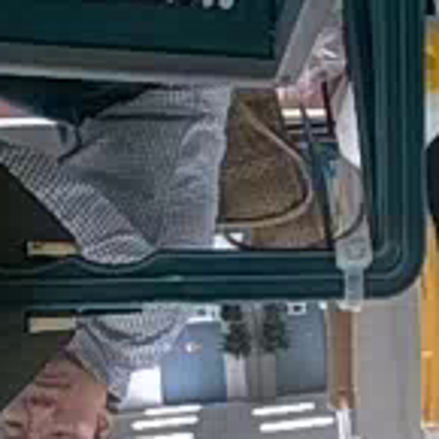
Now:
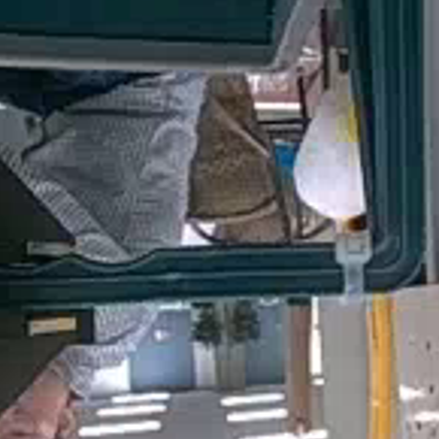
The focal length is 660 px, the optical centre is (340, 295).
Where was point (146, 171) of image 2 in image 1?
[177, 173]
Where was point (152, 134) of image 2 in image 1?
[182, 137]
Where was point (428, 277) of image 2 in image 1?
out of view
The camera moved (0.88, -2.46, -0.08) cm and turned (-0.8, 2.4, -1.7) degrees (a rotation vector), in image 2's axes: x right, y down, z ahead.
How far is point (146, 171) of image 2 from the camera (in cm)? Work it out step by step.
In image 1: (177, 173)
Lens distortion: small
Corrected for the turn = (177, 173) rotated by (0.8, -2.4, 1.7) degrees = (151, 157)
Shift in y = 157 - 171 = -14 px
Pixels from centre = 157 - 295 = -138 px
Depth = (focal length * move down - pixels from centre * move ahead) / shift = (660 * (-2.46) - (-138) * (-0.08)) / (-14) = (-1623.6 - 11.04) / (-14) = -1634.64 / (-14) = 116.8 cm
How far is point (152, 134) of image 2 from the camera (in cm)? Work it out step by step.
In image 1: (182, 137)
Lens distortion: small
Corrected for the turn = (182, 137) rotated by (0.8, -2.4, 1.7) degrees = (157, 120)
Shift in y = 120 - 134 = -14 px
Pixels from centre = 120 - 295 = -175 px
Depth = (focal length * move down - pixels from centre * move ahead) / shift = (660 * (-2.46) - (-175) * (-0.08)) / (-14) = (-1623.6 - 14) / (-14) = -1637.6 / (-14) = 117.0 cm
